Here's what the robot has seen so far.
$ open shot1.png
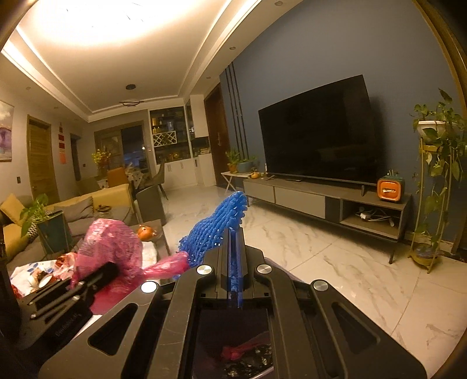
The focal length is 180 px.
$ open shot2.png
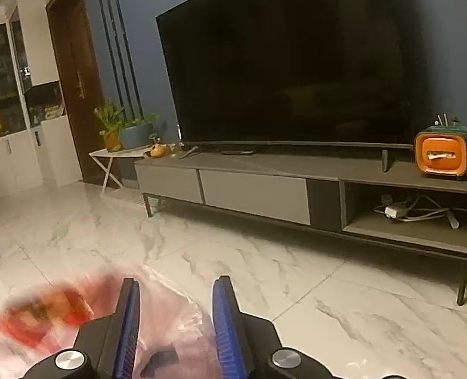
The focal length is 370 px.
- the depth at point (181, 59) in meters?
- 2.06 meters.
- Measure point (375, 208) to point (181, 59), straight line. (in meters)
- 1.37 meters.
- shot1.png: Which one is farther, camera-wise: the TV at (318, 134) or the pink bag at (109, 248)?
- The TV.
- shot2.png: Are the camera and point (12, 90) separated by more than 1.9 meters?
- Yes.
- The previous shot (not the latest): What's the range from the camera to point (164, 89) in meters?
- 3.80 meters.
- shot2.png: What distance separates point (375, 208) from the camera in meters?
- 1.37 meters.
